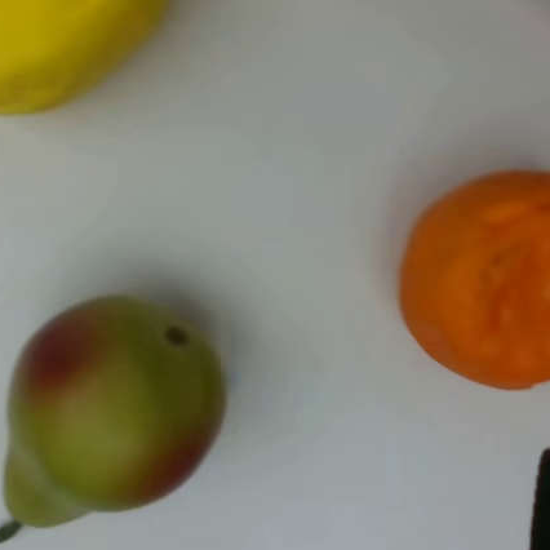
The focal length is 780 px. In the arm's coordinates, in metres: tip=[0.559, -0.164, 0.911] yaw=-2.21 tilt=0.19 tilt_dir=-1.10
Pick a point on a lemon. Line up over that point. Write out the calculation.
Lemon: pixel (9, 44)
Going straight down, the gripper lands at: (189, 273)
Offset right in the picture ≈ -0.053 m
Offset up in the picture ≈ 0.076 m
Picture right, in the arm's axes = (cos(yaw), sin(yaw)) = (cos(-2.21), sin(-2.21)) = (-0.597, -0.803)
Picture up, in the arm's axes = (-sin(yaw), cos(yaw)) = (0.803, -0.597)
Move = offset right × picture right + offset up × picture up = -0.053 × (-0.597, -0.803) + 0.076 × (0.803, -0.597) = (0.093, -0.003) m
Goal = tip + move = (0.559, -0.164) + (0.093, -0.003) = (0.652, -0.167) m
Distance to move = √(0.093² + (-0.003)²) = 0.093 m
Lined up before moving (within 0.02 m)? 0.093 ≥ 0.02, so no
